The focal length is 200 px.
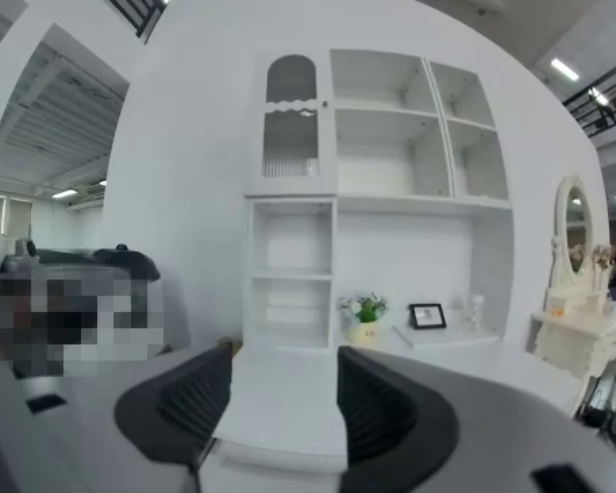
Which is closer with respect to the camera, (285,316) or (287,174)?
(287,174)

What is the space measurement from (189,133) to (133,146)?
450 millimetres

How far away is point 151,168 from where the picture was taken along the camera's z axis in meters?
0.908

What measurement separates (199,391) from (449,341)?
0.871m

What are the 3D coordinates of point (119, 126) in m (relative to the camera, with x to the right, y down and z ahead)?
(-1.277, -0.847, 0.932)

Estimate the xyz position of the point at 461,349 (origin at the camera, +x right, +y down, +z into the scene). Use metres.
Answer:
(0.561, 0.365, 0.613)

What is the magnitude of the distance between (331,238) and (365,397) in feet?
1.853

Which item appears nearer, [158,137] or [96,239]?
[158,137]

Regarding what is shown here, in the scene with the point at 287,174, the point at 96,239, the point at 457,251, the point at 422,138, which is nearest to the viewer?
the point at 287,174

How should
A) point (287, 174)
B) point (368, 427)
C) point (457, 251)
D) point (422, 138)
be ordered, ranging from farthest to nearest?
point (457, 251) → point (422, 138) → point (287, 174) → point (368, 427)

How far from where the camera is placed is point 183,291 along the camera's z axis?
0.897 meters

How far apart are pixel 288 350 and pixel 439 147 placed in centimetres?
88.0

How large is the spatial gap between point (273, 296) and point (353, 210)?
0.499 metres

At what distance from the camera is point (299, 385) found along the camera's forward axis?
0.447 metres

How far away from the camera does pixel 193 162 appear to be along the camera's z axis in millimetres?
895

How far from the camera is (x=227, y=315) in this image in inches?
34.89

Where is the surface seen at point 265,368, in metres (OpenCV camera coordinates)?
(-0.112, 0.340, 0.511)

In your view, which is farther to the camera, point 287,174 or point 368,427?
point 287,174

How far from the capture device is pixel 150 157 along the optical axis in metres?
0.909

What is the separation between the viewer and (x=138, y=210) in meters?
0.911

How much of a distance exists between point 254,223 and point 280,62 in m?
0.637

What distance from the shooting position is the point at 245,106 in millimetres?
889

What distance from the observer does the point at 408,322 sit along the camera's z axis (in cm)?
84.5
